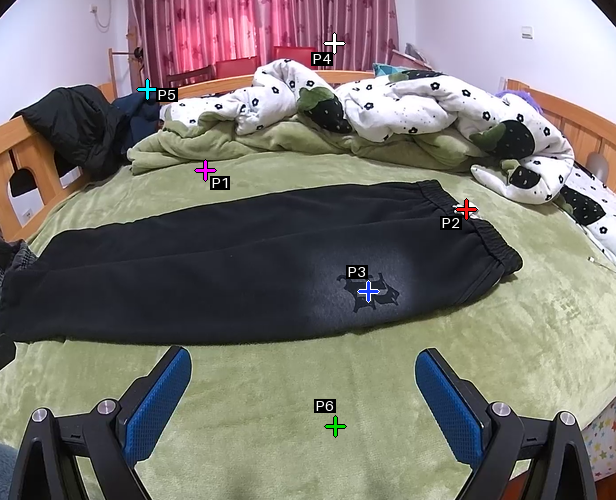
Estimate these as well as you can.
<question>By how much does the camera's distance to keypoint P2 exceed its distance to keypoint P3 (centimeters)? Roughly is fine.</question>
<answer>12 centimeters.</answer>
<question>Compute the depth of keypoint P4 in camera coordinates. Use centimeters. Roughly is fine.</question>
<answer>192 centimeters.</answer>
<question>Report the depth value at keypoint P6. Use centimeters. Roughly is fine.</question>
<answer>21 centimeters.</answer>
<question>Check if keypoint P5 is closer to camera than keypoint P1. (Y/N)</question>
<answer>N.</answer>
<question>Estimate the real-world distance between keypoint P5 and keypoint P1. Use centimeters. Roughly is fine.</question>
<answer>208 centimeters.</answer>
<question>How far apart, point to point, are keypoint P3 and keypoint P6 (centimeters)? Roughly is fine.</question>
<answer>16 centimeters.</answer>
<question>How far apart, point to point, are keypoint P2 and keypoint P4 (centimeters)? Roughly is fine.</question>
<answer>229 centimeters.</answer>
